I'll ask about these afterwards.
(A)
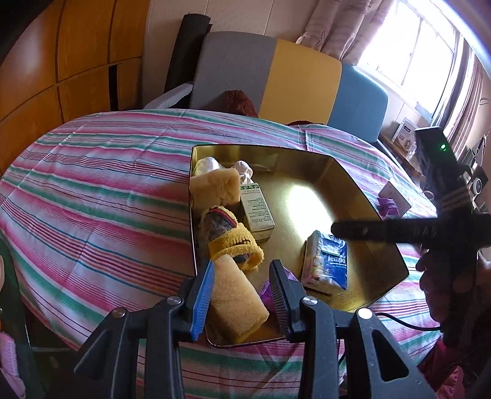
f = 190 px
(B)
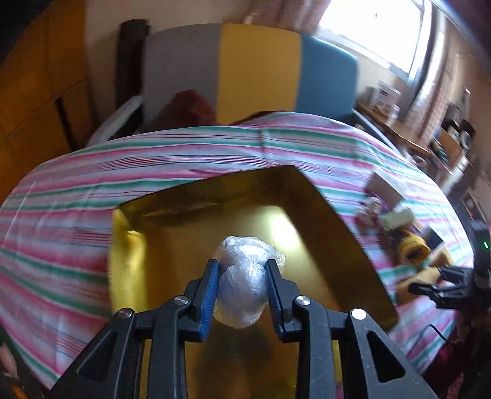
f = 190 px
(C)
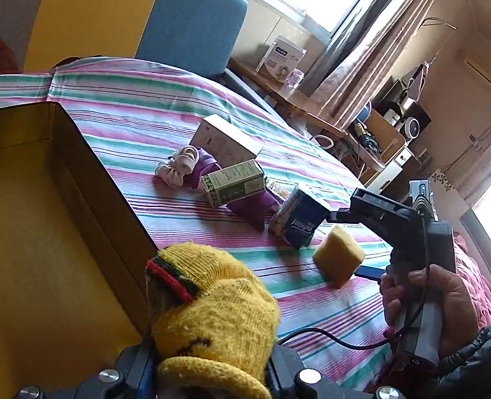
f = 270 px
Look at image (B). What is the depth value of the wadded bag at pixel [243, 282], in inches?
3.8
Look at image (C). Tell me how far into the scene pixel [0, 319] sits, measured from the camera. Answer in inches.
4.4
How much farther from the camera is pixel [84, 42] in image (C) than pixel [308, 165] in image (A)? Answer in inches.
12.6
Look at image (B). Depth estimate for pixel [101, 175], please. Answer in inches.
12.3
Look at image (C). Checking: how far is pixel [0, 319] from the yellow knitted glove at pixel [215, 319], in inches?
6.3
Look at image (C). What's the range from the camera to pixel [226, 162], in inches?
16.2
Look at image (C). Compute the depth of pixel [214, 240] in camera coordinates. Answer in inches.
11.4
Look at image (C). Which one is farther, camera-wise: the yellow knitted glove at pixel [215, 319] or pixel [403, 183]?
pixel [403, 183]
